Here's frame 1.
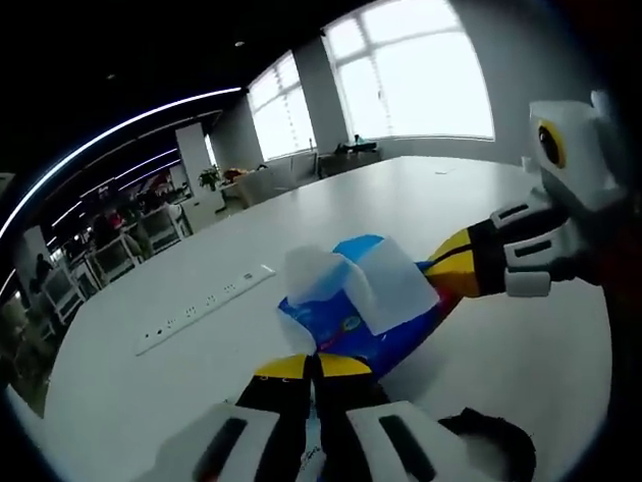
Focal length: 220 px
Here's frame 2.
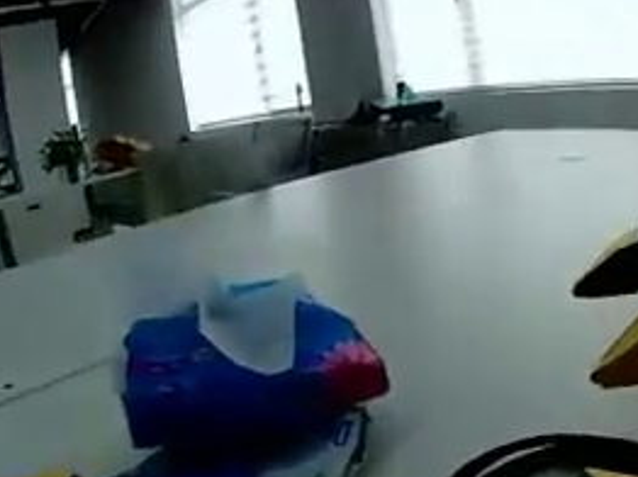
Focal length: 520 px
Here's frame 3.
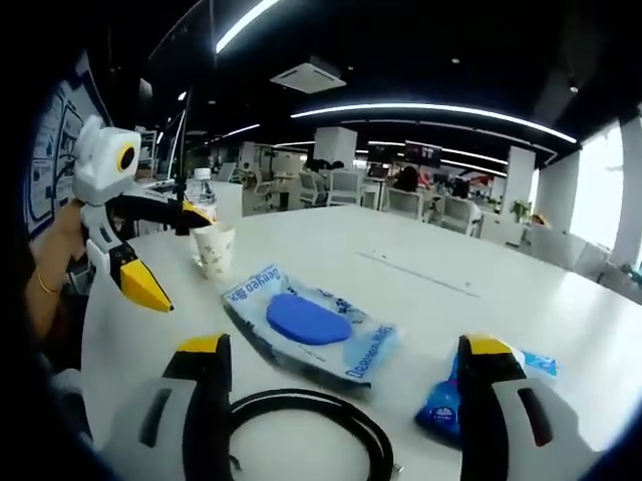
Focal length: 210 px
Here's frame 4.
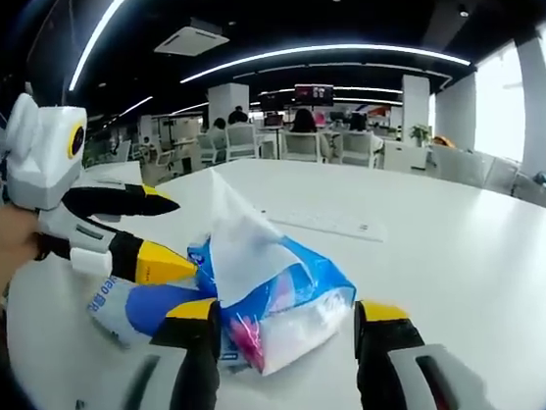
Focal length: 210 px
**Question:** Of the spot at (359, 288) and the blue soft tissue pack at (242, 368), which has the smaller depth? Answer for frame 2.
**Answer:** the blue soft tissue pack at (242, 368)

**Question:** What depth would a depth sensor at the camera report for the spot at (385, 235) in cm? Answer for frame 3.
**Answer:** 68.1 cm

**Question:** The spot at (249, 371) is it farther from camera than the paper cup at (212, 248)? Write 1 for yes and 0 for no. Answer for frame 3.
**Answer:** 0

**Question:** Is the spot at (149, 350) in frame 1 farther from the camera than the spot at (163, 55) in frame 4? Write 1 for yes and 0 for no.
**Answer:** 0

